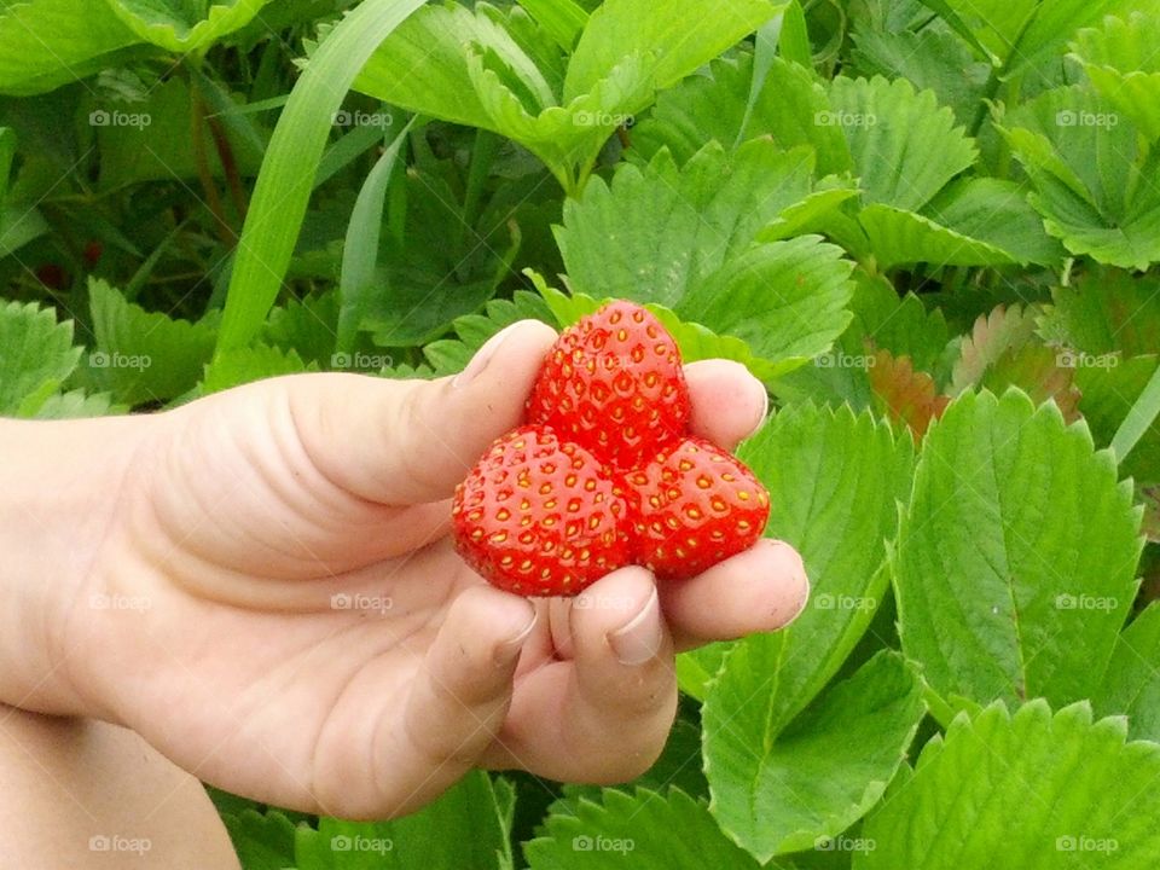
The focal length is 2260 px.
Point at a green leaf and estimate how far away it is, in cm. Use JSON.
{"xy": [1013, 555], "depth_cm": 41.7}
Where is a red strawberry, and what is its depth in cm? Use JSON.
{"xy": [540, 516], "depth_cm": 38.1}
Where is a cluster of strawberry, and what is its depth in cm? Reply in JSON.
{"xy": [604, 471], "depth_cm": 39.2}
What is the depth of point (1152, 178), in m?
0.509
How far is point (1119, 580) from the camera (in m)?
0.409
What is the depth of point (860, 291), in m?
0.507
